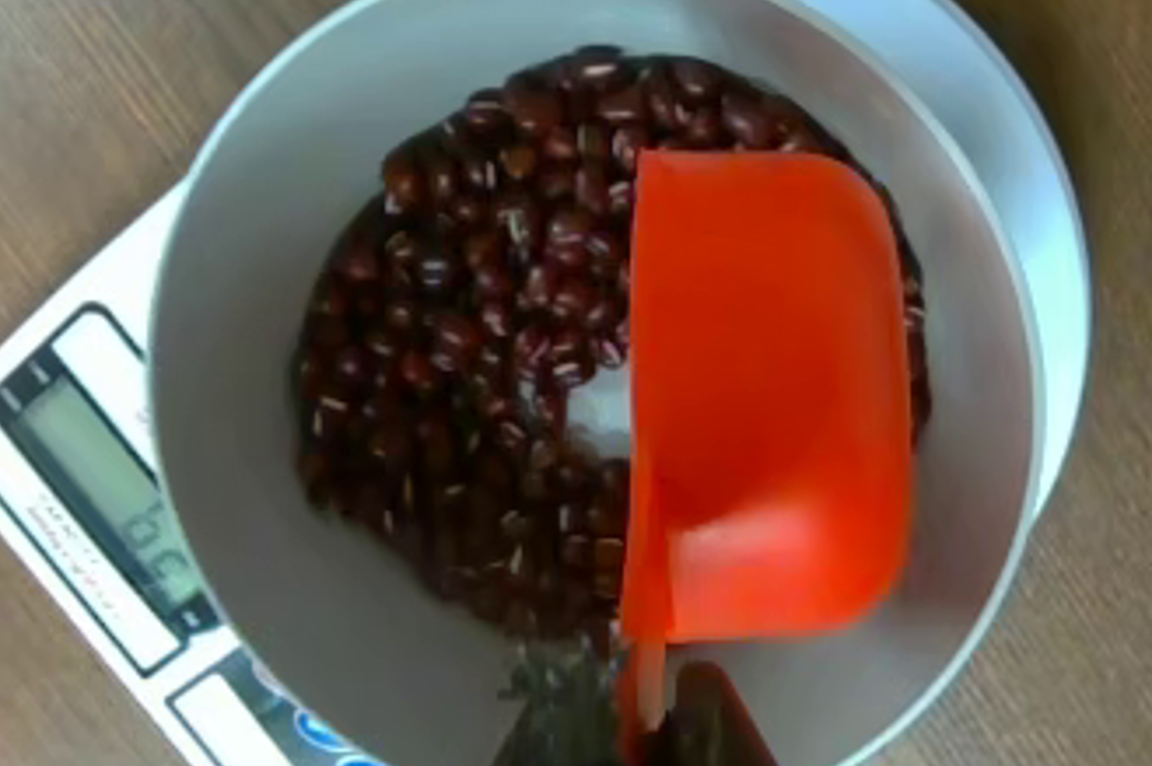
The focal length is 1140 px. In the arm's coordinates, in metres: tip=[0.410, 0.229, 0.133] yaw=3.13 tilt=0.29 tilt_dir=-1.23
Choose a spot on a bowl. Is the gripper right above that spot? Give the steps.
Bowl: pixel (379, 655)
Where the gripper would land: (729, 361)
Gap right in the picture ~ -0.050 m
Gap up in the picture ~ -0.034 m
Picture right, in the arm's axes = (cos(yaw), sin(yaw)) = (cos(3.13), sin(3.13)) = (-1.000, 0.012)
Picture up, in the arm's axes = (-sin(yaw), cos(yaw)) = (-0.012, -1.000)
Move = gap right * picture right + gap up * picture up = -0.050 * (-1.000, 0.012) + (-0.034) * (-0.012, -1.000) = (0.050, 0.033) m
Target = tip + move = (0.410, 0.229) + (0.050, 0.033) = (0.460, 0.262) m
Length of the move = sqrt(0.050**2 + 0.033**2) = 0.060 m
Lined up (within 0.02 m)? 0.060 >= 0.02, so no
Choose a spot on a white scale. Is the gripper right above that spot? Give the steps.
White scale: pixel (47, 417)
Where the gripper would land: (729, 361)
Gap right in the picture ~ -0.141 m
Gap up in the picture ~ -0.013 m
Picture right, in the arm's axes = (cos(yaw), sin(yaw)) = (cos(3.13), sin(3.13)) = (-1.000, 0.012)
Picture up, in the arm's axes = (-sin(yaw), cos(yaw)) = (-0.012, -1.000)
Move = gap right * picture right + gap up * picture up = -0.141 * (-1.000, 0.012) + (-0.013) * (-0.012, -1.000) = (0.141, 0.011) m
Target = tip + move = (0.410, 0.229) + (0.141, 0.011) = (0.551, 0.240) m
Length of the move = sqrt(0.141**2 + 0.011**2) = 0.141 m
Lined up (within 0.02 m)? 0.141 >= 0.02, so no
